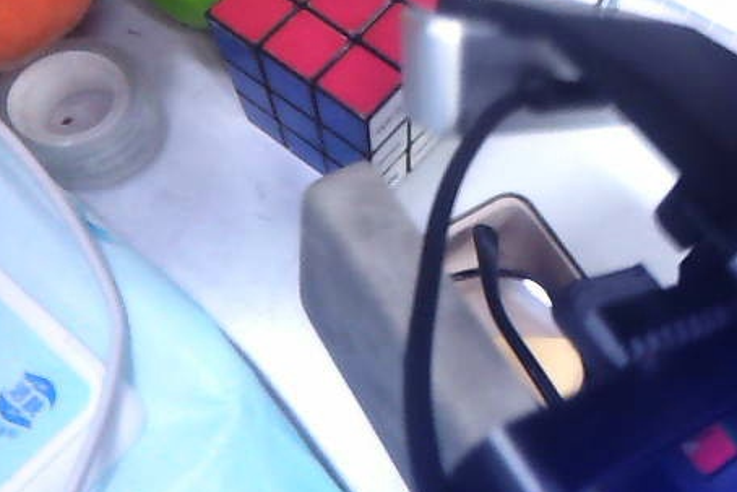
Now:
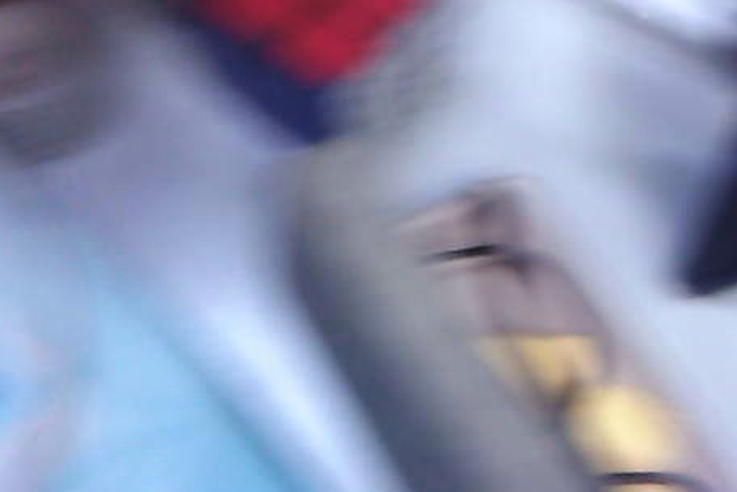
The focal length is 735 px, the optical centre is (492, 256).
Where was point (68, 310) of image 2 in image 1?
[115, 322]
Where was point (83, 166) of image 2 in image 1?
[122, 196]
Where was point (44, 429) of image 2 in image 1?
[96, 425]
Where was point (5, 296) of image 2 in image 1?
[60, 310]
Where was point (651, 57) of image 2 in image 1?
hidden
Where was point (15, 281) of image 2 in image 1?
[69, 297]
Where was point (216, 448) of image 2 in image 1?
[246, 440]
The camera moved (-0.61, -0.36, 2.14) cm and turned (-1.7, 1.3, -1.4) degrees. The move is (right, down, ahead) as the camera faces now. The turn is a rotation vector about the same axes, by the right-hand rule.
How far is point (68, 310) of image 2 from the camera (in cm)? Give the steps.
Match in image 1: (115, 322)
Lens distortion: small
With the camera's turn undone = (115, 322) rotated by (1.7, -1.3, 1.4) degrees = (93, 291)
Disparity in x = 93 − 68 = 25 px
Pixels from centre = 93 − 492 = -399 px
Depth = (focal length × move right − pixels from centre × move ahead) / disparity = (735 × (-0.61) − (-399) × 2.14) / 25 = (-448.35 − (-853.86)) / 25 = 405.51 / 25 = 16.2 cm
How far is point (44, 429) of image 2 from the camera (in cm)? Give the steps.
Match in image 1: (96, 425)
Lens distortion: small
With the camera's turn undone = (96, 425) rotated by (1.7, -1.3, 1.4) degrees = (73, 394)
Disparity in y = 394 − 429 = -35 px
Pixels from centre = 394 − 256 = 138 px
Depth = (focal length × move down − pixels from centre × move ahead) / disparity = (735 × (-0.36) − 138 × 2.14) / (-35) = (-264.6 − 295.32) / (-35) = -559.92 / (-35) = 16.0 cm
